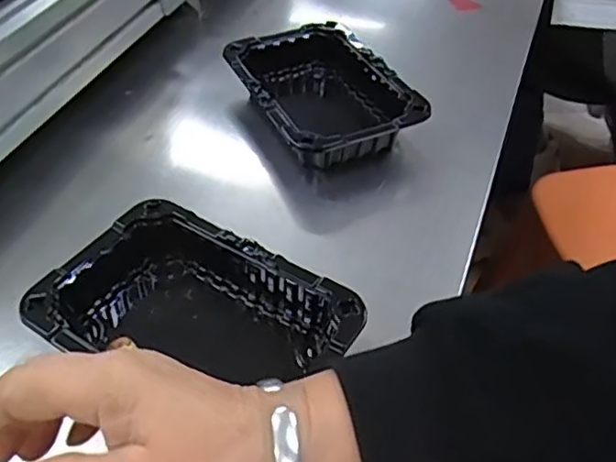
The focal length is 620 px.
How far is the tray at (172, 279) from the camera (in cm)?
39.5
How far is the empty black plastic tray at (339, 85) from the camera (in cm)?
56.9
